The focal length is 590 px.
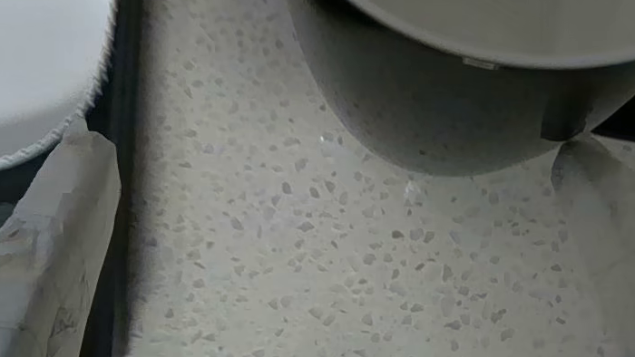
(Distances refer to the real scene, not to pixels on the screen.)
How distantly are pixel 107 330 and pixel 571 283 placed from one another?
0.124 meters

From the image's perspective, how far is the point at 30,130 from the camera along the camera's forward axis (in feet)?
0.566

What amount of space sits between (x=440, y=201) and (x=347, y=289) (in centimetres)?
3.5

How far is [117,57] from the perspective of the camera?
17.6 centimetres

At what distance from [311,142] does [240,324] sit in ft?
0.181

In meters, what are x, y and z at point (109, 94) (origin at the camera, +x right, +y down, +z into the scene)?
(-0.062, -0.025, 0.172)

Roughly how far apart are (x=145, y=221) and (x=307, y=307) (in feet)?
0.173

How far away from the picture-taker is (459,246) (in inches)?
6.31

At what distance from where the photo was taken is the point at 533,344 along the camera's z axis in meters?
0.154

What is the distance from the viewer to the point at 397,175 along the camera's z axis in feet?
0.549

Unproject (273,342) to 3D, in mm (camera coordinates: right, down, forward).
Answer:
(-12, 44, 155)

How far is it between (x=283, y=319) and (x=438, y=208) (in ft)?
0.171

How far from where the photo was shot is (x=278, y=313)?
157 mm

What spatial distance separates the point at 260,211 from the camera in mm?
165

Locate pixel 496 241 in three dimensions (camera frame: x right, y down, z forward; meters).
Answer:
(0.048, 0.017, 0.160)

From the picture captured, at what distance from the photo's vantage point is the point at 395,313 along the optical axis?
0.512 ft

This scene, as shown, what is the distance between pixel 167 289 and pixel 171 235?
0.015 metres

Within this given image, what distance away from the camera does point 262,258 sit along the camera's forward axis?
0.529ft
